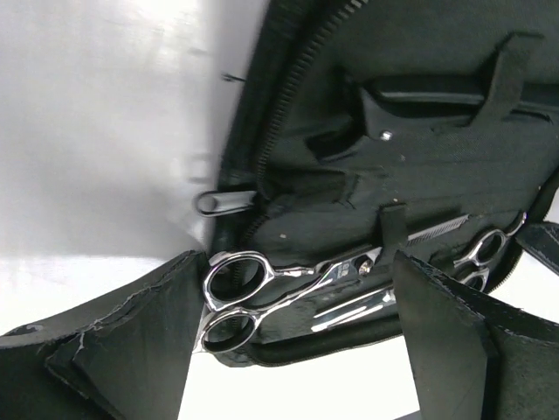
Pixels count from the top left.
How far into the scene is the black strap seen at (390, 229), counting from the camera?
18.2 cm.
Tell me the distance from the camera to pixel (493, 27).
12.2 cm.
I'm trying to tell which is farther from the camera, the black clip seen at (486, 92) or pixel (307, 332).
Pixel (307, 332).
How much distance separates the camera from pixel (121, 217)?
13.0 cm.
Is pixel (292, 340) less than 11 cm from the camera?
No.
Tell me which of pixel (530, 199) and pixel (365, 59) sits nearer to the lens.
Pixel (365, 59).
